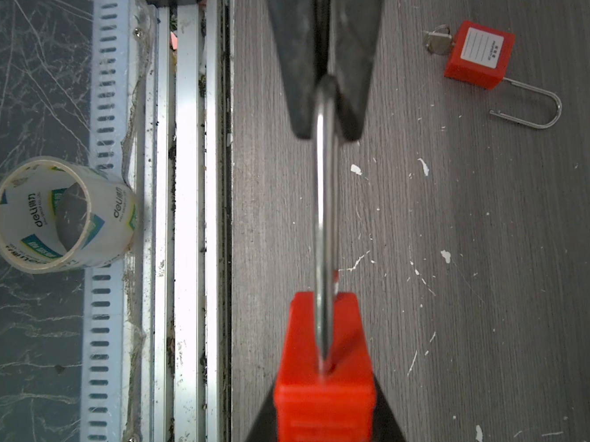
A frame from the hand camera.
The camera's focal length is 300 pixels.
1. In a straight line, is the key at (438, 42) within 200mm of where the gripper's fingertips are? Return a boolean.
false
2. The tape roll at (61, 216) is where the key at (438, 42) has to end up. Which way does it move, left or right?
left
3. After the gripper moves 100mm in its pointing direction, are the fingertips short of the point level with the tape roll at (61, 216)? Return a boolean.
true
